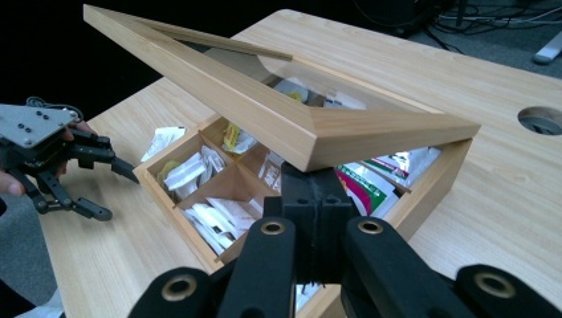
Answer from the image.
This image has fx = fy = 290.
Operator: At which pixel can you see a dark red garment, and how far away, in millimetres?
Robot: Dark red garment not found.
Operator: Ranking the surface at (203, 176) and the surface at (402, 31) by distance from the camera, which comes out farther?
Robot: The surface at (402, 31).
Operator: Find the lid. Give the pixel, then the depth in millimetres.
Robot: (292, 122), 90mm
